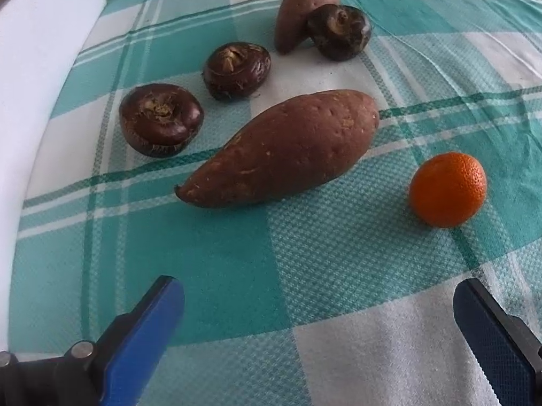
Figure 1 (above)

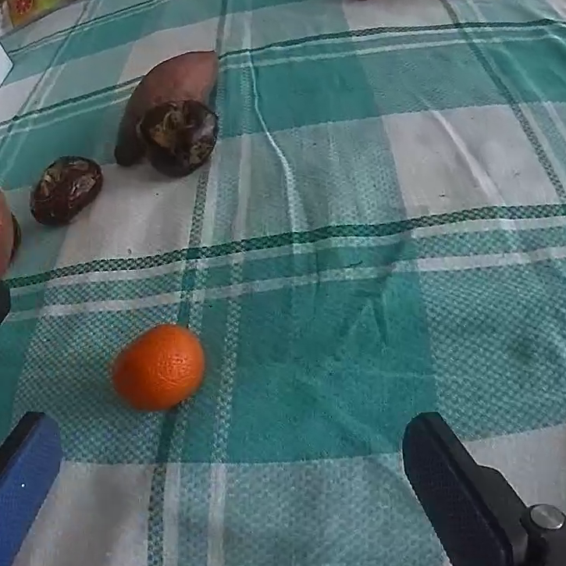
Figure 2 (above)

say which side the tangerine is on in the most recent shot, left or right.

Left.

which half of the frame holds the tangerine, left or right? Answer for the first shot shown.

Right.

